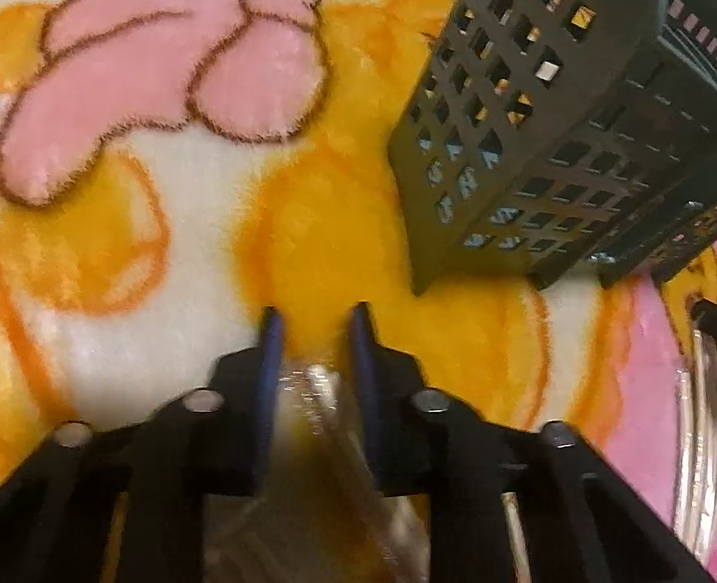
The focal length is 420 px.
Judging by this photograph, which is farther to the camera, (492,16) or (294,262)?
(294,262)

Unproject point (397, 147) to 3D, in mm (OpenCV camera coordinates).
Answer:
(16, -56, 159)

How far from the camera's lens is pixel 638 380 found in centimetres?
17.2

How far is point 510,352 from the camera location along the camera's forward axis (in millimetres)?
149

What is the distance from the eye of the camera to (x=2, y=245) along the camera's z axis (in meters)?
0.096

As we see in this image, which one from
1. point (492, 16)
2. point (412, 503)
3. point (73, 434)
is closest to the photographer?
point (73, 434)

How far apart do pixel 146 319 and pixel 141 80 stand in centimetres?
9.7

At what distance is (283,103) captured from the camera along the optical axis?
153 millimetres

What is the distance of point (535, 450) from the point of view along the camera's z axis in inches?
2.97

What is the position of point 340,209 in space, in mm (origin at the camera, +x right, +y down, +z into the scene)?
(-6, -29, 145)

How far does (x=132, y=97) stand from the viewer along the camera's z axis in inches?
5.13

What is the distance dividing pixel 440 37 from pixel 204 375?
13.0cm

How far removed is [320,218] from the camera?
0.462 feet

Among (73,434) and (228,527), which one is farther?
(228,527)

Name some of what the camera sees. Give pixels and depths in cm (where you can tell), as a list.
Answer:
- dark green perforated utensil basket [549,115]: 8.2 cm
- clear plastic pack [310,403]

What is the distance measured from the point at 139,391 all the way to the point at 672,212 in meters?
0.196

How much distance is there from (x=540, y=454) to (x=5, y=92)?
0.683 feet

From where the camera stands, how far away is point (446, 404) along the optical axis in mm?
85
